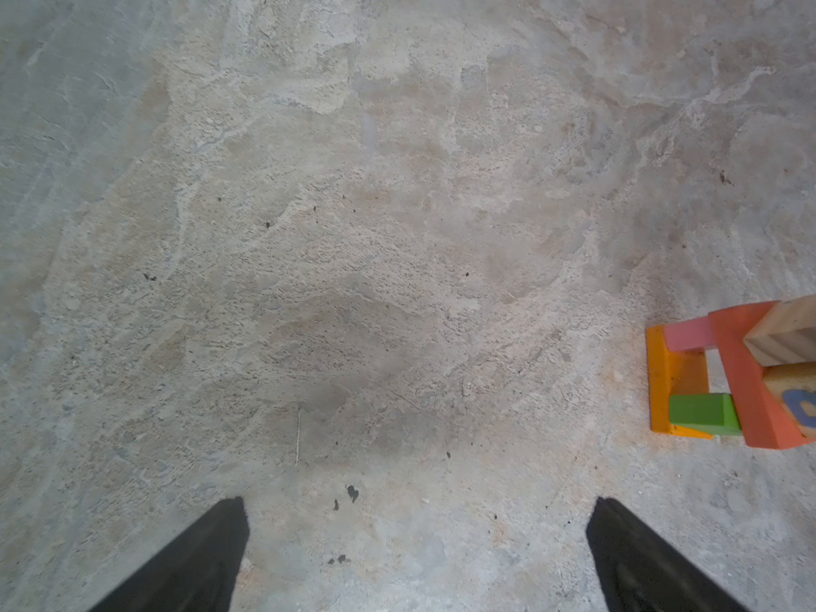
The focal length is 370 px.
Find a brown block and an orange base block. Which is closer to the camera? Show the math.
Brown block: pixel (788, 338), depth ≈ 14.9 cm
Orange base block: pixel (678, 375), depth ≈ 20.8 cm
Comparison: 14.9 < 20.8
Closer to the camera: brown block
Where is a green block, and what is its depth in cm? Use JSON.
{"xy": [704, 412], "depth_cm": 18.3}
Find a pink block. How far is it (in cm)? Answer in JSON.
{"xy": [689, 336], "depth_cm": 19.8}
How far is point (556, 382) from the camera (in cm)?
20.9
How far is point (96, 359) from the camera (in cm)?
16.5
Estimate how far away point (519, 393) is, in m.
0.203
